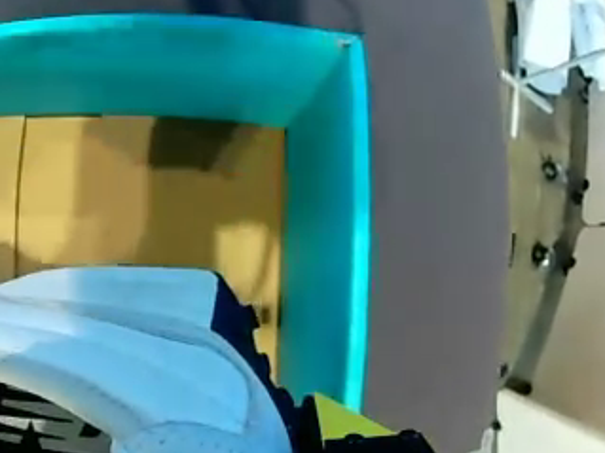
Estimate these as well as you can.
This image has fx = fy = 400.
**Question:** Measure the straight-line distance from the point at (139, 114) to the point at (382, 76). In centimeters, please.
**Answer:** About 21cm.

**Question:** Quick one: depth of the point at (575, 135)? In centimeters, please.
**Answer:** About 145cm from the camera.

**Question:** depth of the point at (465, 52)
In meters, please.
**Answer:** 0.37m or so.

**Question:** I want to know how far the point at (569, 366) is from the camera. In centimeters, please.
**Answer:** Approximately 111cm.

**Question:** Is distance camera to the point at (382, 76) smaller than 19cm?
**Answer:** no

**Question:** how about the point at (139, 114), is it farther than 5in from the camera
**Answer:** yes

